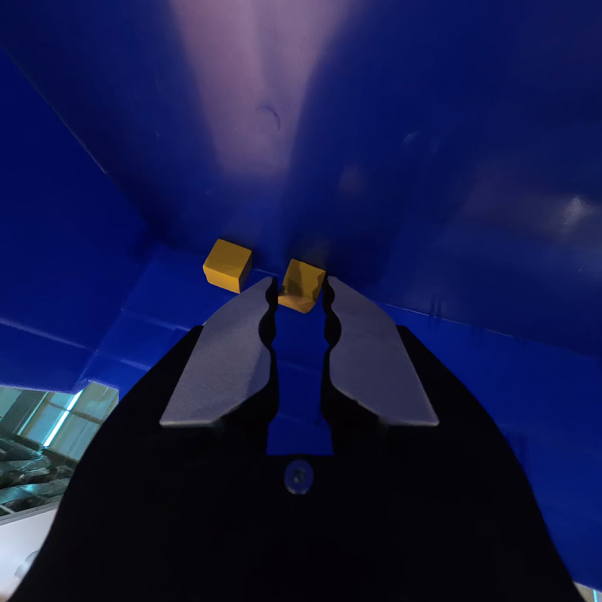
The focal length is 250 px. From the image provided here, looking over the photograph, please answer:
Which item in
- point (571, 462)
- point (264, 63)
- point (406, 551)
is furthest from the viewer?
point (571, 462)

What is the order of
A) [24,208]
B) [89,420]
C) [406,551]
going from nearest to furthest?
[406,551] → [24,208] → [89,420]

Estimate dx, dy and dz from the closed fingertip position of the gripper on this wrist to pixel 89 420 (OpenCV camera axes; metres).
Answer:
(-4.103, 2.328, 4.750)

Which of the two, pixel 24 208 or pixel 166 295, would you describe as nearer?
pixel 24 208

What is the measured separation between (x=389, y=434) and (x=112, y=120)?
13.8 centimetres

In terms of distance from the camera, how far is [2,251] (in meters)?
0.096

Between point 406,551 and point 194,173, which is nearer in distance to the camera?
point 406,551

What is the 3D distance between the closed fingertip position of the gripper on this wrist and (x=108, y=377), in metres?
0.121

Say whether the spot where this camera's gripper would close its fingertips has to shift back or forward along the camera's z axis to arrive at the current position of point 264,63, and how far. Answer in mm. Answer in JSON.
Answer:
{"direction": "back", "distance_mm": 79}

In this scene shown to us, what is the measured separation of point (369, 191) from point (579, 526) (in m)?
0.172

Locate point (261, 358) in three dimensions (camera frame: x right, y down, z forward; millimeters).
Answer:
(-12, 18, 79)

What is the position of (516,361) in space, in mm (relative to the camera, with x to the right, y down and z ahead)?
(116, 33, 136)

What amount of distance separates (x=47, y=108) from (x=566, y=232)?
0.186m

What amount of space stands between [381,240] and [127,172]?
120mm

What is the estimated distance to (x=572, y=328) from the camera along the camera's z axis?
11.9cm

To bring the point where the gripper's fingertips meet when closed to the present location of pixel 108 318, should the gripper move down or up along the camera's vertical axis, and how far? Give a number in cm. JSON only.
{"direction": "down", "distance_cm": 2.1}

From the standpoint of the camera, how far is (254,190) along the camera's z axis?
10.3 centimetres

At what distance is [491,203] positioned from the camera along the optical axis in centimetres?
7.8

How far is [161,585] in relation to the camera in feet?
0.122

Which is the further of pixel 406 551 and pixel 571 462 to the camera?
pixel 571 462

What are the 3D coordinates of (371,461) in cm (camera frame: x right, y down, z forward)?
(1.4, 3.2, 5.1)

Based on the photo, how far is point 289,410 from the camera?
0.434 ft

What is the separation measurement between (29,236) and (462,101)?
0.155 metres

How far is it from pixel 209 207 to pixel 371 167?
7.8 centimetres

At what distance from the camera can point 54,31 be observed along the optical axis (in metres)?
0.072

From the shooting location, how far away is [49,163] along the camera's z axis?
0.101 metres

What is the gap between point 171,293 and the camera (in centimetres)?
15.8
